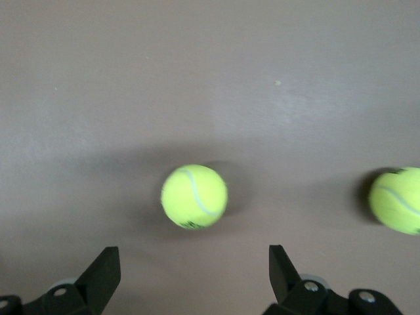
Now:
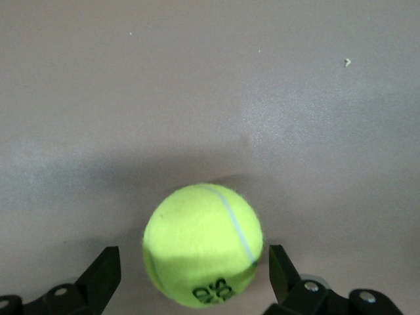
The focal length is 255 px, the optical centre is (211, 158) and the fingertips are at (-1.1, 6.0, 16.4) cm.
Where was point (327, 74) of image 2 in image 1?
[265, 89]
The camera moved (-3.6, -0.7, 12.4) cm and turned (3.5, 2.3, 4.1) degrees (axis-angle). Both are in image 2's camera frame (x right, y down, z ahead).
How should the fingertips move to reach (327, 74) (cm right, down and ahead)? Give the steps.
Match in image 1: (265, 89)
Lens distortion: small
Corrected for the turn = (265, 89) rotated by (-3.5, -2.3, -4.1) degrees = (249, 103)
Shift in x = 249 - 327 = -78 px
Pixels from centre = 249 - 211 = 38 px
Depth = (focal length * move right - pixels from centre * move ahead) / shift = (255 * (-3.6) - 38 * 12.4) / (-78) = (-918 - 471.2) / (-78) = -1389.2 / (-78) = 17.8 cm
Right of the camera = (x - centre x) * depth / focal length = (327 - 211) * 17.8 / 255 = 8.1 cm
Down from the camera = (y - centre y) * depth / focal length = (74 - 158) * 17.8 / 255 = -5.9 cm
From the fingertips = (right, down, depth) - fingertips = (8.1, -5.9, 17.8) - (-1.1, 6.0, 16.4) = (9.2, -11.9, 1.4) cm
Would the fingertips close on that exact spot? no
